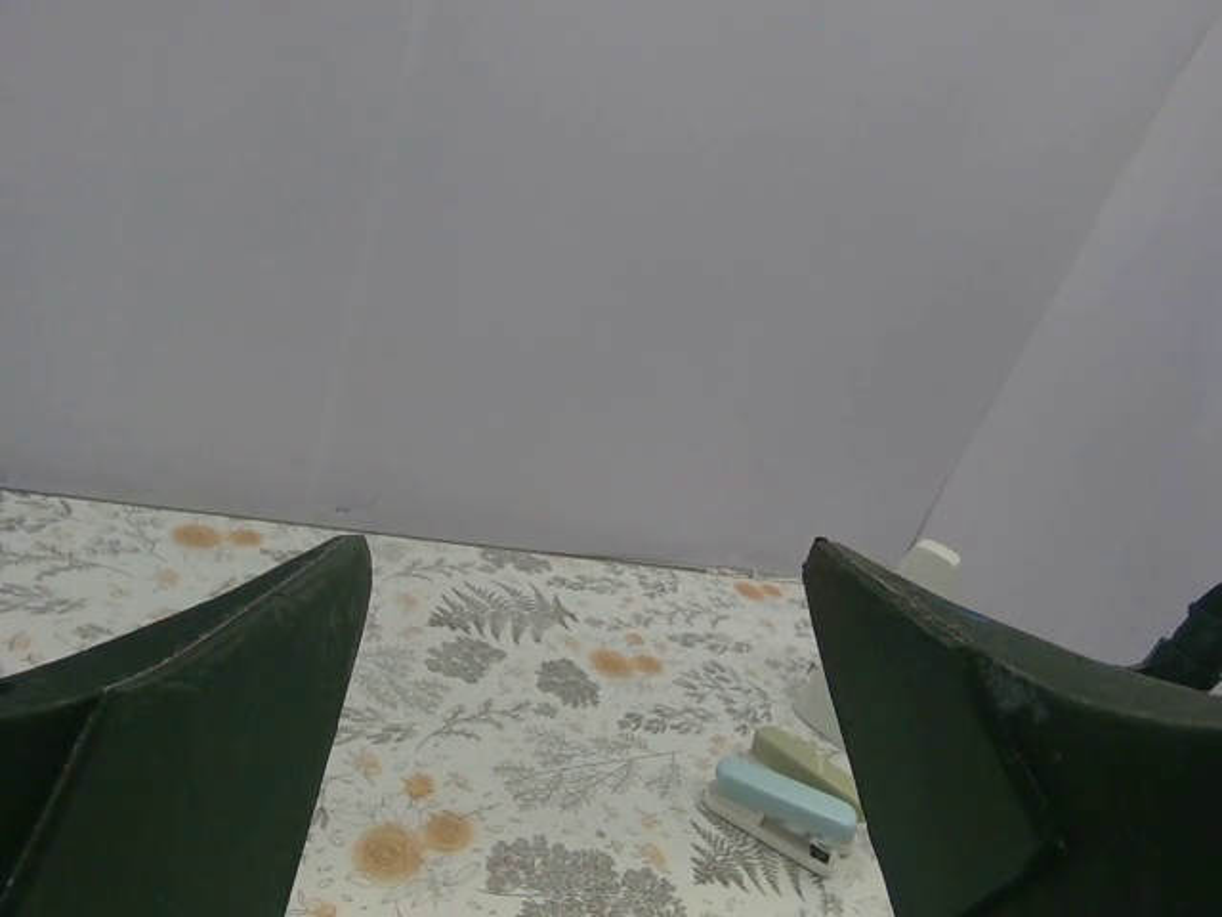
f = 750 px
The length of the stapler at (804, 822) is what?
4.2 inches
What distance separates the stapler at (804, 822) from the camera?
21.3 inches
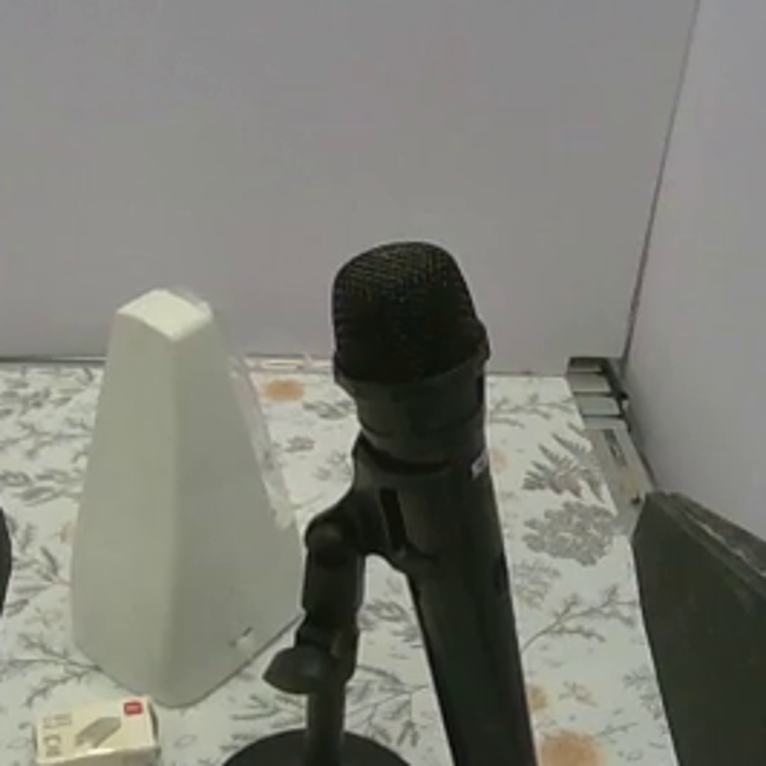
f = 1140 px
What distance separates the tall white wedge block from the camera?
21.3 inches
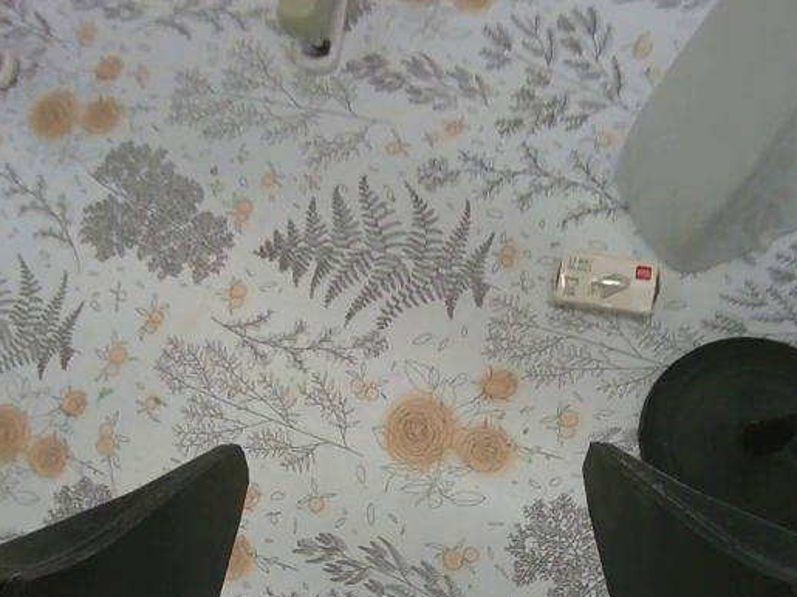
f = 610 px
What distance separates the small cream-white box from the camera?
13.7 inches
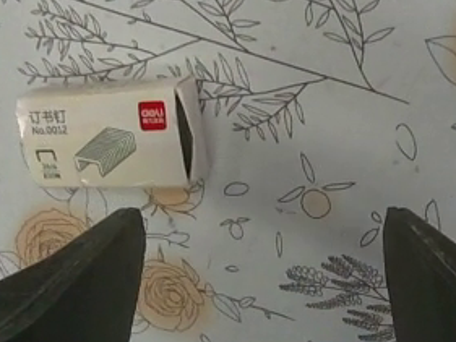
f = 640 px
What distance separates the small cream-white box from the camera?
7.4 inches
